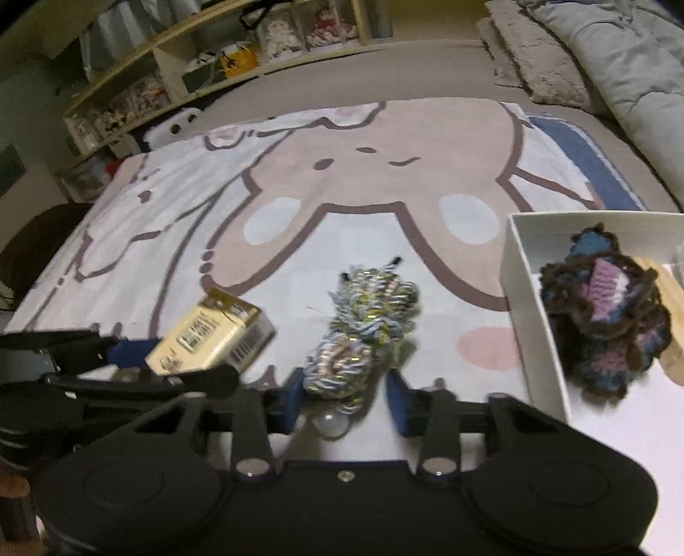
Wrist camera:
does the camera sit more than 16 cm from the point at (247, 274)
yes
Along the viewing direction, how far away is the point at (259, 40)?
around 77.1 cm
I'm wondering how far the point at (245, 153) is from the point at (259, 40).
around 77.6 cm
How far apart are the point at (325, 156) and the white cardboard box at (530, 308) in real space, point to point?
around 28.3 cm
Which is nearer to us in this shot, the point at (465, 308) or the white cardboard box at (530, 308)?
the white cardboard box at (530, 308)
